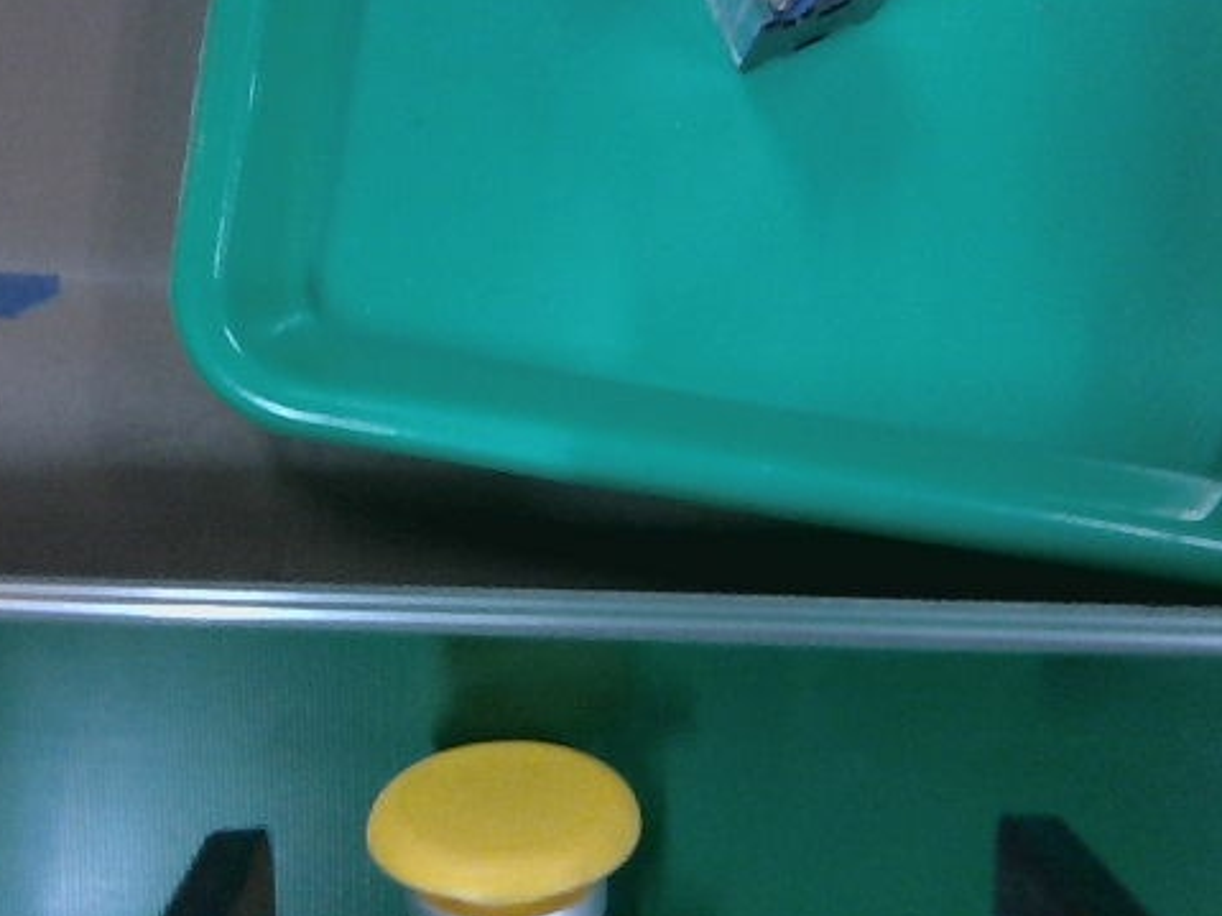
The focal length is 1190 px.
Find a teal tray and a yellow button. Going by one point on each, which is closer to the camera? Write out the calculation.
Teal tray: at (983, 274), depth ≈ 24.9 cm
Yellow button: at (501, 827), depth ≈ 18.0 cm
Compare the depths: 18.0 < 24.9
Closer to the camera: yellow button
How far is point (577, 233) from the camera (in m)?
0.25
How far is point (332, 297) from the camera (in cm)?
25.2
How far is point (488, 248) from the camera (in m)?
0.25
